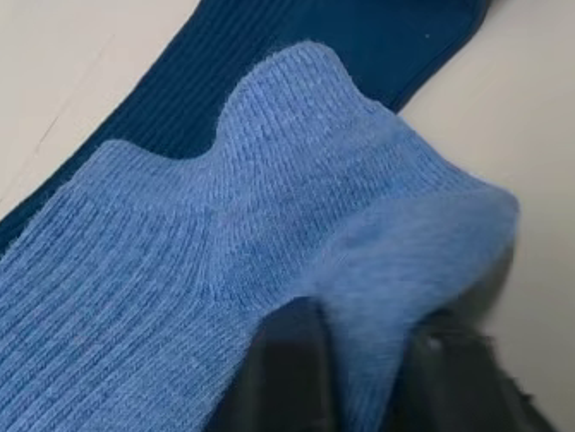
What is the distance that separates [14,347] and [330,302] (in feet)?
0.201

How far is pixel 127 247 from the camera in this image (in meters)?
0.126

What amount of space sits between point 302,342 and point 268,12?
12.6 centimetres

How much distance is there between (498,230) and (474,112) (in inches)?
1.35

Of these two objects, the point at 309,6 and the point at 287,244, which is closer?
the point at 287,244

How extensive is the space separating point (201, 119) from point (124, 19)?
0.093m

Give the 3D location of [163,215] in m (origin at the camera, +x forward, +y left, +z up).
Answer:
(0.130, 0.024, 0.000)

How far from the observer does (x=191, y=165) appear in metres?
0.139

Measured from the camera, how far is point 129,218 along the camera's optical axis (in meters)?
0.130

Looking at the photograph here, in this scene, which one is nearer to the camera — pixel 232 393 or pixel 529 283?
pixel 232 393

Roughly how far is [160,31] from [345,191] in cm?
12.4

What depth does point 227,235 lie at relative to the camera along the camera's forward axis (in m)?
0.121

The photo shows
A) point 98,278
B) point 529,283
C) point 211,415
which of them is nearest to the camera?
point 211,415

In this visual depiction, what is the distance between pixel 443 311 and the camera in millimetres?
85

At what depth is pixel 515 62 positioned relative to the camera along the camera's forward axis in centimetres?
13.2

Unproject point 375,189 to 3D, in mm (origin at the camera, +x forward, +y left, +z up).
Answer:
(115, -15, 4)

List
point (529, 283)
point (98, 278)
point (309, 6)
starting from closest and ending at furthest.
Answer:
1. point (529, 283)
2. point (98, 278)
3. point (309, 6)

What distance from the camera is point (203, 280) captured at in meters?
0.120

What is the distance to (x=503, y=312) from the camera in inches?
3.77

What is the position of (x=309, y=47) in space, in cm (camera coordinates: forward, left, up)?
(13.3, -0.4, 3.3)

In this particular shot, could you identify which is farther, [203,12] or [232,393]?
[203,12]

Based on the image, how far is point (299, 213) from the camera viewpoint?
0.116 m
